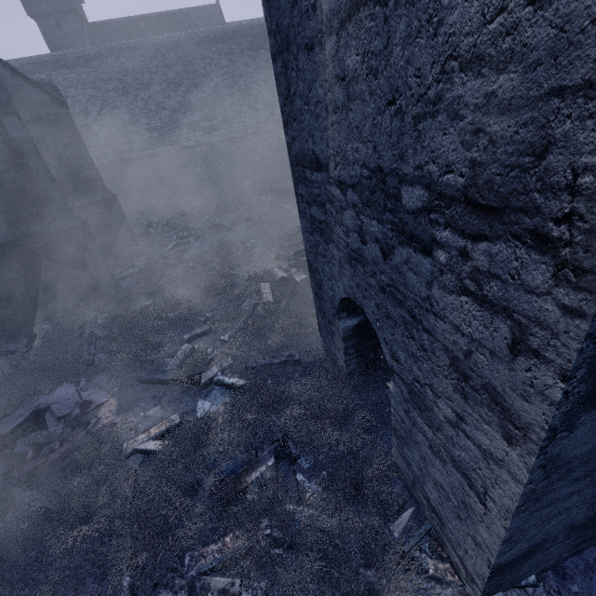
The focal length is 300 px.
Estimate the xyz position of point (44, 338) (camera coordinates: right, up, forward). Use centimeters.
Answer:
(-562, -90, 660)

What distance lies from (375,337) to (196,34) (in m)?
25.6

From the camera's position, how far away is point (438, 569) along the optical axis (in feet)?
8.30

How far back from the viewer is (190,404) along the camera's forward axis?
4719 mm

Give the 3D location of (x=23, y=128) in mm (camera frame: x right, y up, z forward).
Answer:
(-5378, 3333, 5844)

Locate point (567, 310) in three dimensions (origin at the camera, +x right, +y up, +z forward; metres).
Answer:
(0.89, -0.04, 0.98)

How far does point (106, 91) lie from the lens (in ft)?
59.7

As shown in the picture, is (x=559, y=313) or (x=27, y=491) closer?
(x=559, y=313)

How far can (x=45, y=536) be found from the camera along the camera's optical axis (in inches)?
129

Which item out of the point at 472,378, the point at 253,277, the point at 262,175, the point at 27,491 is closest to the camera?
the point at 472,378

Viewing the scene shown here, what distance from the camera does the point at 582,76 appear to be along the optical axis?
770 mm

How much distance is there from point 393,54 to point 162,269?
9274 millimetres

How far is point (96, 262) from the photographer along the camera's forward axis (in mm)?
7145

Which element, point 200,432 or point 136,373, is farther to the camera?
point 136,373

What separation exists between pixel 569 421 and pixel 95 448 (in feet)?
17.0

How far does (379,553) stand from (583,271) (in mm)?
2885

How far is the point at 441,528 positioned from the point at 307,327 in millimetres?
3440

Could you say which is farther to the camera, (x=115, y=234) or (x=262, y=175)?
(x=262, y=175)

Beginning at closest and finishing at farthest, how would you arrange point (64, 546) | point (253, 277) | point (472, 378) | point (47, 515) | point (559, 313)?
point (559, 313)
point (472, 378)
point (64, 546)
point (47, 515)
point (253, 277)

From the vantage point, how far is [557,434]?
4.11 ft

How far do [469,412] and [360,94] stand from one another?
1933 millimetres

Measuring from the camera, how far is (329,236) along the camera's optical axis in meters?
3.07

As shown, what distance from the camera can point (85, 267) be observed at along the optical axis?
688cm
